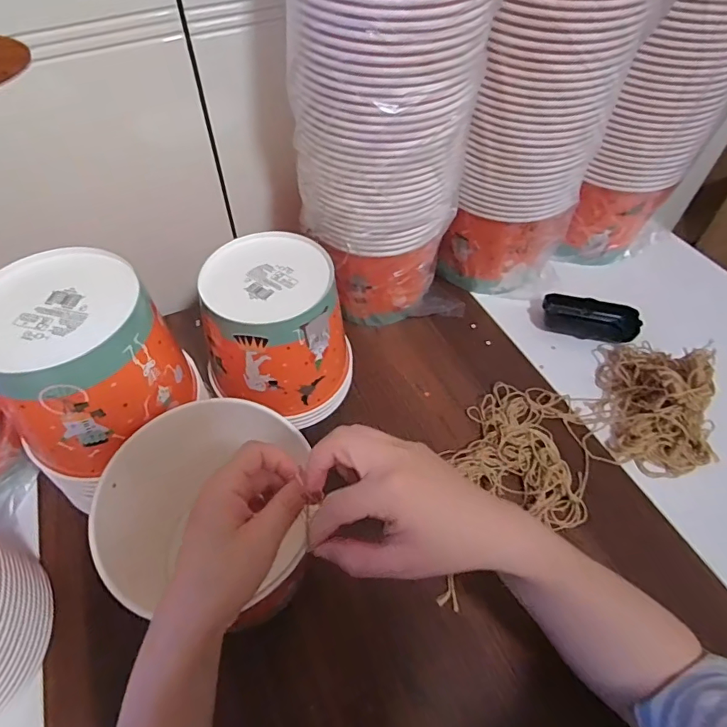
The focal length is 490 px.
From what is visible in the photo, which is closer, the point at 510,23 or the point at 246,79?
the point at 510,23

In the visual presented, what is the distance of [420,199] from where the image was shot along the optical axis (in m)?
0.472

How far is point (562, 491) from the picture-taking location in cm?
49.7

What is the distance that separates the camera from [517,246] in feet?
1.949

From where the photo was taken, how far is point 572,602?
1.015 ft

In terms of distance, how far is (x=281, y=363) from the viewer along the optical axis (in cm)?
45.9

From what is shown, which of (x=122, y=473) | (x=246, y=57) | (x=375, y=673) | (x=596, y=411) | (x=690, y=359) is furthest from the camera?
(x=596, y=411)

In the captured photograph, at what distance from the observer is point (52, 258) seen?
0.387 metres

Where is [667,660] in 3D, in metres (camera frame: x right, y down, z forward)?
(0.196, 0.191, 0.337)

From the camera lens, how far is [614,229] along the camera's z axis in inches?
25.87

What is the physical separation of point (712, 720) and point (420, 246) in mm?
427

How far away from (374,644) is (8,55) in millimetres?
584

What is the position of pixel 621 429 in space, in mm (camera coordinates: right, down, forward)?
(274, 68, 542)

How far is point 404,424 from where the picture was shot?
0.550m

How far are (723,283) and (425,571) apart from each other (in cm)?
70.5

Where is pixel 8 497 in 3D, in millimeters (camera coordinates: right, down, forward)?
(-352, 131, 467)

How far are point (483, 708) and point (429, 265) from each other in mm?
441

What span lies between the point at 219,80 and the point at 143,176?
6.73 inches

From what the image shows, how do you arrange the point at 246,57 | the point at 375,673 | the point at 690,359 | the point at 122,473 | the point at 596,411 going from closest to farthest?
1. the point at 122,473
2. the point at 375,673
3. the point at 246,57
4. the point at 690,359
5. the point at 596,411

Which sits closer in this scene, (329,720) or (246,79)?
(329,720)

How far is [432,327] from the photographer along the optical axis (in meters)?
0.637

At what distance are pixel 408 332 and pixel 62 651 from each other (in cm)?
47.7

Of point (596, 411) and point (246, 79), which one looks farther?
point (596, 411)
